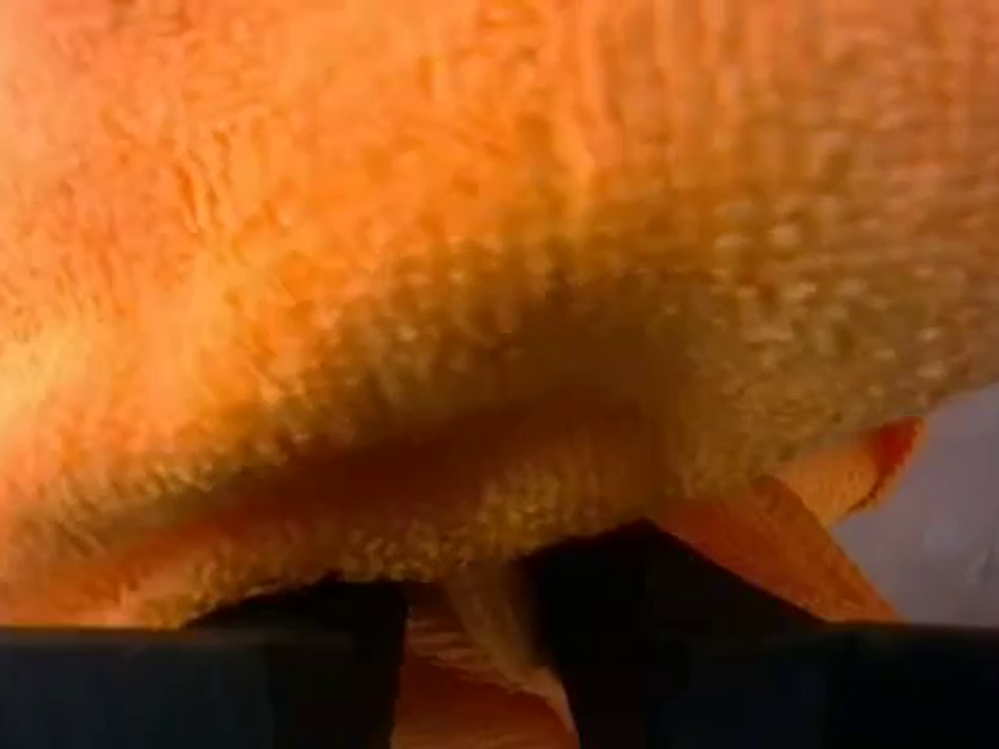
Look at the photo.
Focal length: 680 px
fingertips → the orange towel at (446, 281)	6cm
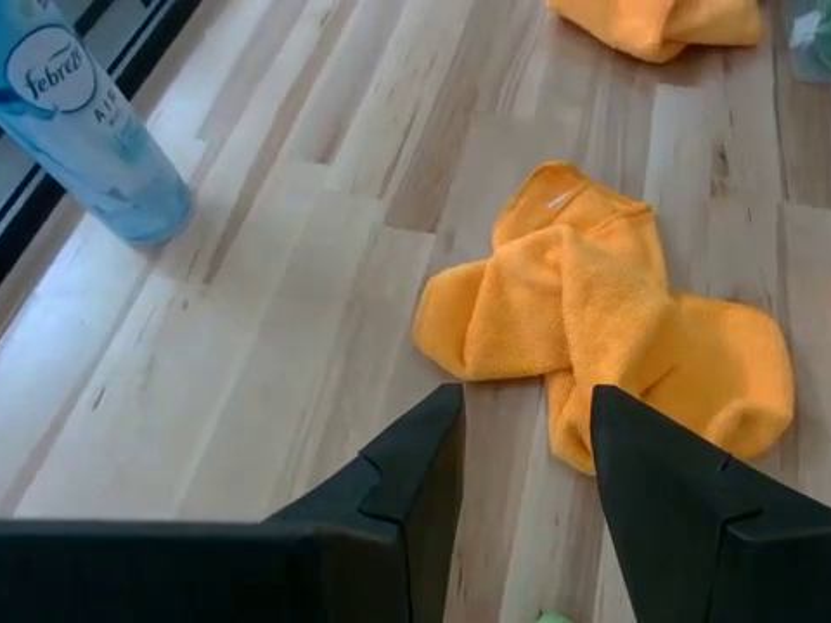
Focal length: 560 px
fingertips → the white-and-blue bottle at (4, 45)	30cm
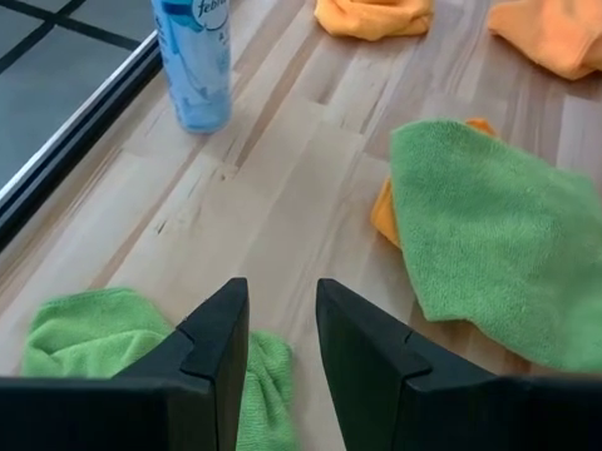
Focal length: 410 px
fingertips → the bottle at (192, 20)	26cm
